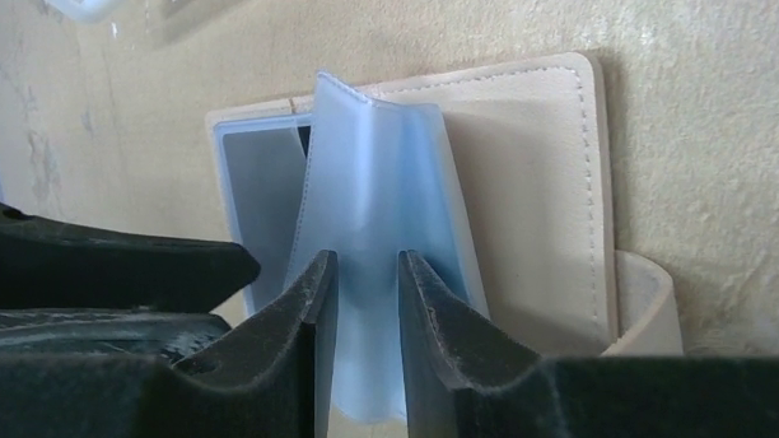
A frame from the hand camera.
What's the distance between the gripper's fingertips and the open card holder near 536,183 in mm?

about 51 millimetres

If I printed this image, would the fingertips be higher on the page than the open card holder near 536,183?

no

